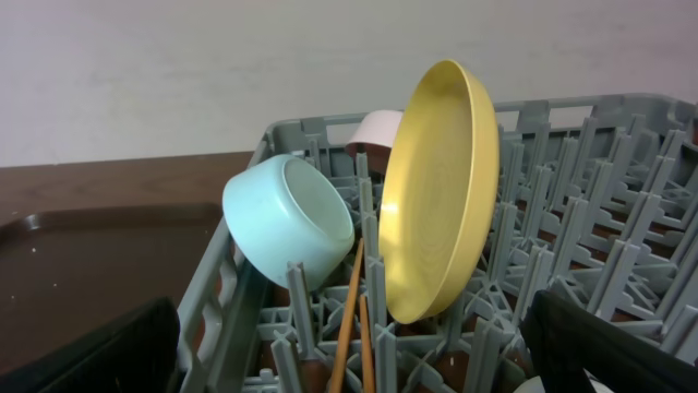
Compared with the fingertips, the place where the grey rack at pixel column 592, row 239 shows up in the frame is higher.
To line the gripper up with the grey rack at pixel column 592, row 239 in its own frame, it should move 24.0 cm right and 11.1 cm down.
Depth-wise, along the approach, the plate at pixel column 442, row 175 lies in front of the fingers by 19.0 cm.
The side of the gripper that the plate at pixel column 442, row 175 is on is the right.
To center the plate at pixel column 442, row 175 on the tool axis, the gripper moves 7.5 cm right and 3.1 cm down.
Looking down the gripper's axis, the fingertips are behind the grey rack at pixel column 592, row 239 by 22.4 cm.
